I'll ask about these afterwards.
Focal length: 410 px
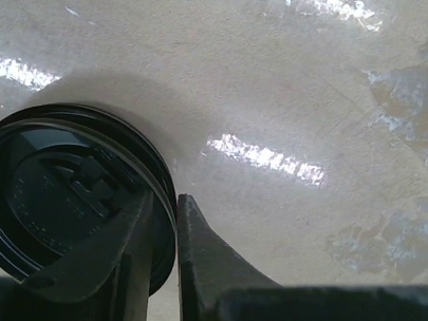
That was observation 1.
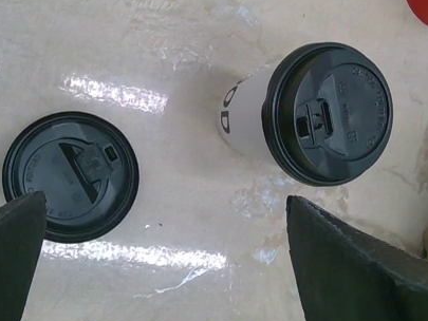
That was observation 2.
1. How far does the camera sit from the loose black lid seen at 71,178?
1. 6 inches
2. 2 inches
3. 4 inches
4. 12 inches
4. 12 inches
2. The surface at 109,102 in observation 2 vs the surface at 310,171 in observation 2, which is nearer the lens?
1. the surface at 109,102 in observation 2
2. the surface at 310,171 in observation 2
2. the surface at 310,171 in observation 2
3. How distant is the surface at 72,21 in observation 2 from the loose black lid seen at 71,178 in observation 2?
5 inches
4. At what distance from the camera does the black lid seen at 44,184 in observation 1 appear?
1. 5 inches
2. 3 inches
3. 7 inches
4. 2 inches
3. 7 inches
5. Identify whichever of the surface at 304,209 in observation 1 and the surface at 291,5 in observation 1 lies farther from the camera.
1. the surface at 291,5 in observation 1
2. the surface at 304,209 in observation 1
2. the surface at 304,209 in observation 1
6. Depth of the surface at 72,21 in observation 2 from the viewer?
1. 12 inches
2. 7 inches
1. 12 inches
